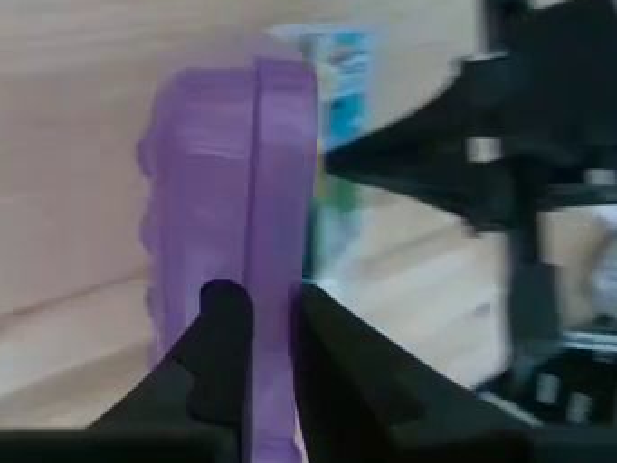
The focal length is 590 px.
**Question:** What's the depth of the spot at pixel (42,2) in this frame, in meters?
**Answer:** Approximately 0.238 meters.

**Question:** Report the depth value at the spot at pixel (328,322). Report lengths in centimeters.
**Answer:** The spot at pixel (328,322) sits about 8.9 centimeters away.

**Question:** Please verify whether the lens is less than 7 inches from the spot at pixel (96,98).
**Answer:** No

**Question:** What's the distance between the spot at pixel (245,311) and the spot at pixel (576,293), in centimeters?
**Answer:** I get 61.7 centimeters.

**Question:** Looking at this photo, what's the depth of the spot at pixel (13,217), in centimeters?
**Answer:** About 25.9 centimeters.

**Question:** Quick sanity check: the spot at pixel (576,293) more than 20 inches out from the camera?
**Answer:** Yes

